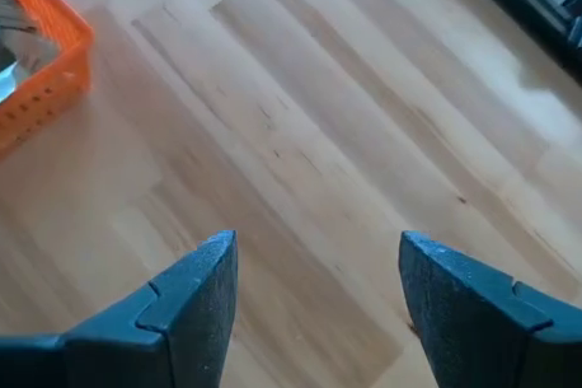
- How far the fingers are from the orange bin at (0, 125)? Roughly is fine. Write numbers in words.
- eighteen centimetres
